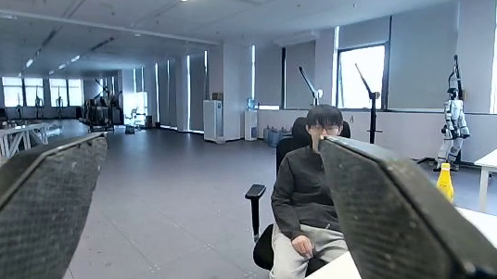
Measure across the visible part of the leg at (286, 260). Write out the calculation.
Actual span ≈ 14.2 cm
Opposite edges: (274, 259), (307, 262)
Apparent span = √((307 − 274)² + (262 − 259)²) = 33 px
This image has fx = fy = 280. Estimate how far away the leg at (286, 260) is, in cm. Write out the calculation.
Distance = focal length × actual span / apparent span = 280 × 14.2 / 33 = 120.5 cm
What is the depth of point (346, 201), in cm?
8.1
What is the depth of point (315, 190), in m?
1.36
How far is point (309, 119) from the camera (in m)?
1.40
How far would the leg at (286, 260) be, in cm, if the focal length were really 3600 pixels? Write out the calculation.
Distance = focal length × actual span / apparent span = 3600 × 14.2 / 33 = 1549.1 cm
